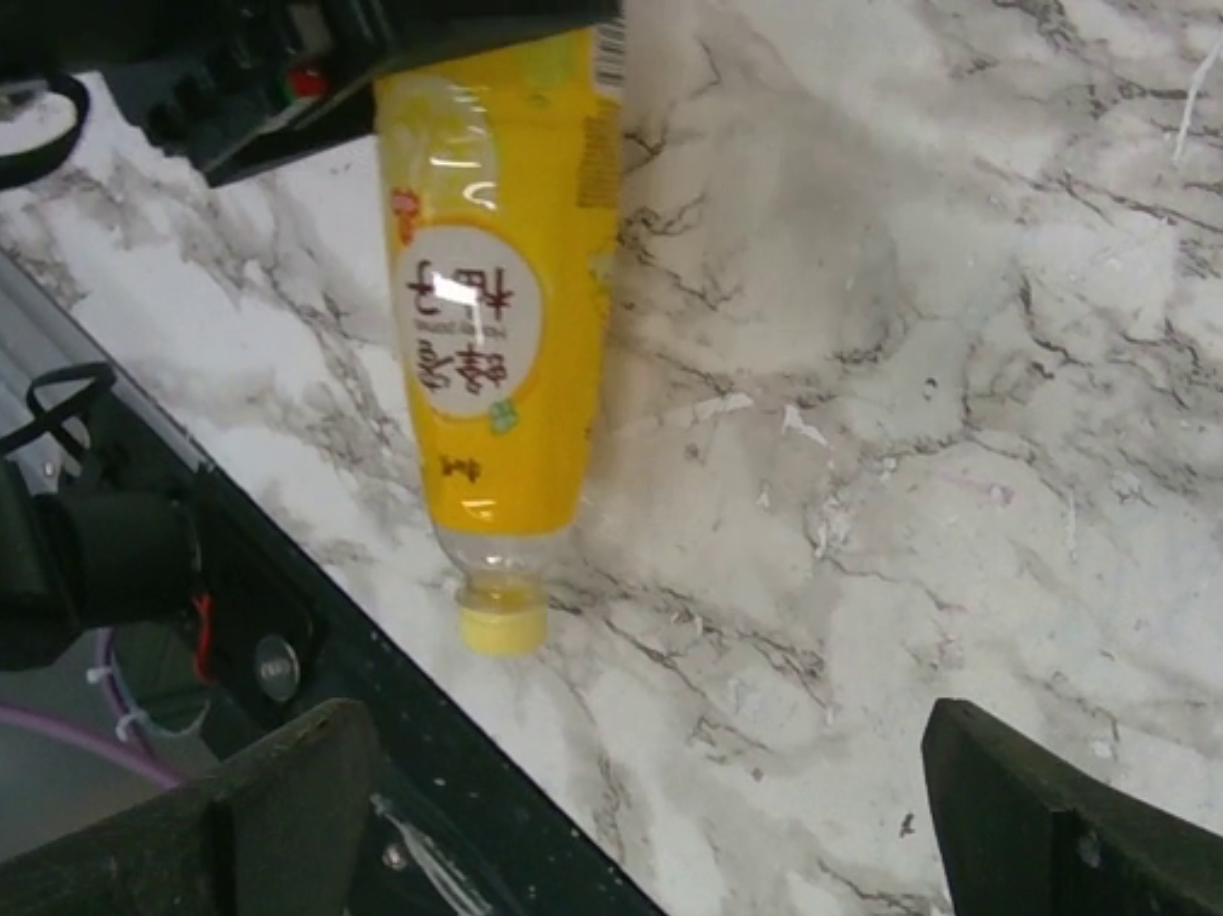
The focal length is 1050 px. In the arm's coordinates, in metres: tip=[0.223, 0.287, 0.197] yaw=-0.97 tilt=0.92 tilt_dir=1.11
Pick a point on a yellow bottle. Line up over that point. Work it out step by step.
Yellow bottle: pixel (500, 119)
Spot straight below the gripper: (1004, 593)
Gap right in the picture ≈ -0.098 m
Gap up in the picture ≈ 0.122 m
Picture right, in the arm's axes = (cos(yaw), sin(yaw)) = (cos(-0.97), sin(-0.97)) = (0.565, -0.825)
Picture up, in the arm's axes = (-sin(yaw), cos(yaw)) = (0.825, 0.565)
Move = gap right × picture right + gap up × picture up = -0.098 × (0.565, -0.825) + 0.122 × (0.825, 0.565) = (0.045, 0.150) m
Target = tip + move = (0.223, 0.287) + (0.045, 0.150) = (0.268, 0.437) m
Distance to move = √(0.045² + 0.150²) = 0.157 m
Lined up before moving (within 0.02 m)? 0.157 ≥ 0.02, so no
